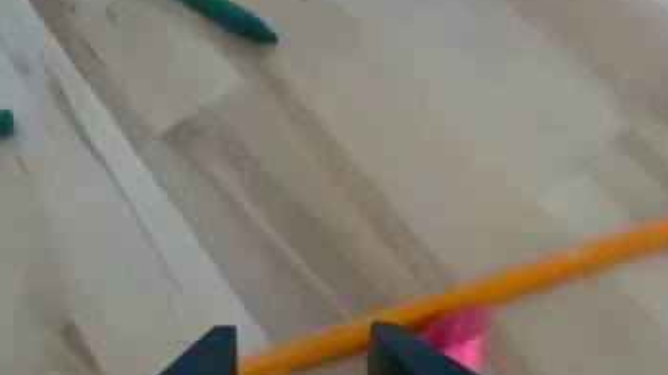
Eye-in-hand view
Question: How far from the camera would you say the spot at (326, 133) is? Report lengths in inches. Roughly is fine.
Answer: Approximately 8 in.

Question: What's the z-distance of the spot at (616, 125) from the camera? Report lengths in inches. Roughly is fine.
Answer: Close to 8 in.

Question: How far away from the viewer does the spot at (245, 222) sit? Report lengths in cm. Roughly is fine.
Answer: The spot at (245, 222) sits about 19 cm away.

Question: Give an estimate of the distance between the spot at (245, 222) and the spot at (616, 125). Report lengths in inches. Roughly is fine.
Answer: approx 5 in

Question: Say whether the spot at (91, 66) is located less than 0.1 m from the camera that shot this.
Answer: No

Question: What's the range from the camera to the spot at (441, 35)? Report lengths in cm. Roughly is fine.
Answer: Its depth is about 22 cm.

